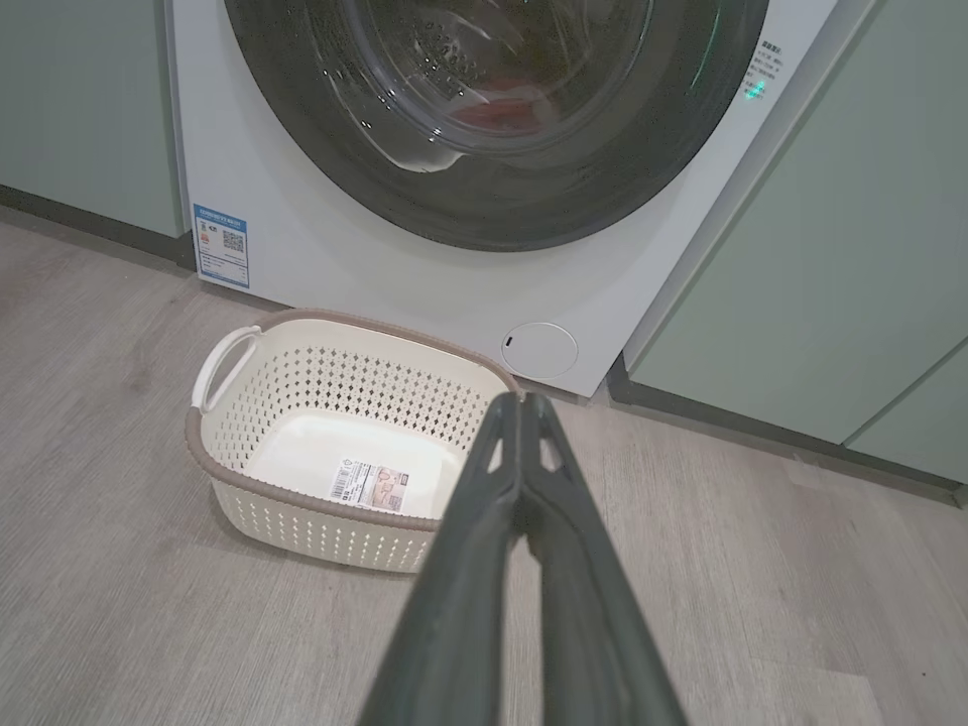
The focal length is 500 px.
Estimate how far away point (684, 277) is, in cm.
65.7
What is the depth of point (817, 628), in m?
0.65
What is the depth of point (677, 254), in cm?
61.3
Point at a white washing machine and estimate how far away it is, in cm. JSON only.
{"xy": [460, 157], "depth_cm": 53.0}
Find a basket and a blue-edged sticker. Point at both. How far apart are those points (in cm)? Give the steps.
Basket: at (330, 432), depth ≈ 61.3 cm
Blue-edged sticker: at (218, 228), depth ≈ 63.5 cm
Offset in the image plane ≈ 30.6 cm
Depth offset = 63.5 - 61.3 = 2.2 cm
Straight-line distance = sqrt(offset in the image plane^2 + depth offset^2) = sqrt(30.6^2 + 2.2^2) = 30.7 cm
